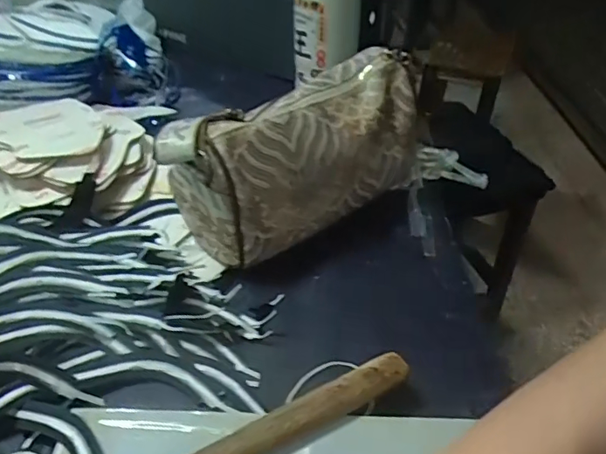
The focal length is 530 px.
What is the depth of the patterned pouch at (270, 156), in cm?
48.5
